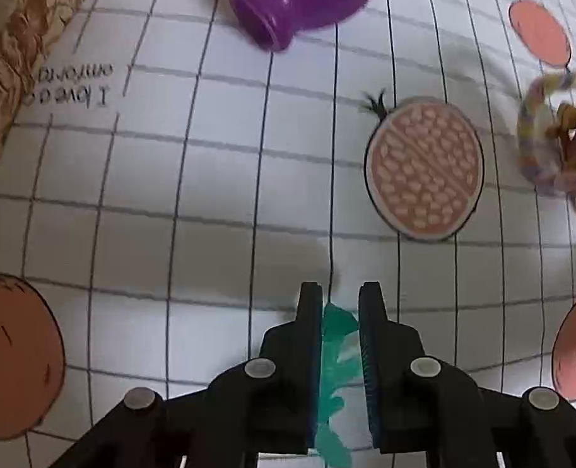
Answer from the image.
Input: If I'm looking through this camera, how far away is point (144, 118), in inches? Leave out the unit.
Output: 5.9
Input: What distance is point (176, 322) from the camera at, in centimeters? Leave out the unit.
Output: 14.2
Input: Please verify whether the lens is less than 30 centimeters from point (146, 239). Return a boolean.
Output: true
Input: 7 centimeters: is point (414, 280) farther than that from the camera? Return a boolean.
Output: true
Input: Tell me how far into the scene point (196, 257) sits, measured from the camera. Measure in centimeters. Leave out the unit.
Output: 14.7
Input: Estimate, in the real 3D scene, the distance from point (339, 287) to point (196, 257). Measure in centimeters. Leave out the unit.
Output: 5.8
